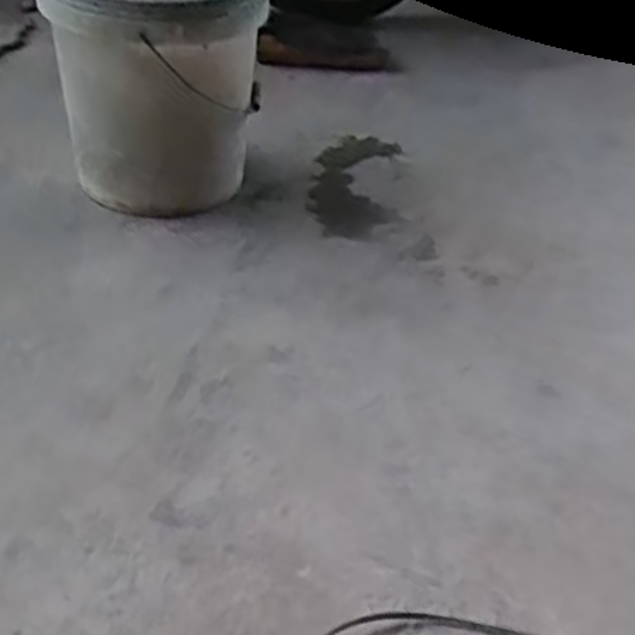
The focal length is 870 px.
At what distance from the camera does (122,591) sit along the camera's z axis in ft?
2.56

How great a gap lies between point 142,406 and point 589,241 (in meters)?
0.72

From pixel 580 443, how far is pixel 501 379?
0.399ft

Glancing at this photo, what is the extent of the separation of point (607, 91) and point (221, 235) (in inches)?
37.90

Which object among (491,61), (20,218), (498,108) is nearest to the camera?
(20,218)

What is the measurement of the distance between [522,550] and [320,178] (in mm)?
741

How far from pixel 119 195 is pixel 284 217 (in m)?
0.24

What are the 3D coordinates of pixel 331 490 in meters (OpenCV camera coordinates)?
(0.014, 0.177, 0.889)

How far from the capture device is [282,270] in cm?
117.4

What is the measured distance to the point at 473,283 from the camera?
118.7 cm

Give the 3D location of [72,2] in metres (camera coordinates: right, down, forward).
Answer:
(-0.319, -0.410, 1.156)

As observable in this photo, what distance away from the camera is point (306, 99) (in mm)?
1589

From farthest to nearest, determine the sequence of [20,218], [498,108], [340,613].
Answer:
[498,108] > [20,218] > [340,613]

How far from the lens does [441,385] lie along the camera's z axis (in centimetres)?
103.5

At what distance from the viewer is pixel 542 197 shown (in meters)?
1.40

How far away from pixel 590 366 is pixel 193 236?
1.850 feet

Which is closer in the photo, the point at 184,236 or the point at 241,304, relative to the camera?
the point at 241,304

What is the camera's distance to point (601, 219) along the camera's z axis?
1348mm

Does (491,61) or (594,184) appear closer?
(594,184)

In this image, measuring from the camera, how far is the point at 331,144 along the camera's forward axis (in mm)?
1495

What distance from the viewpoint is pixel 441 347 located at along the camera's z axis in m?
1.09

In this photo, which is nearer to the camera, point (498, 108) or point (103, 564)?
point (103, 564)

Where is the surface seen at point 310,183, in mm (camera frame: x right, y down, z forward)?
(-11, -211, 1386)
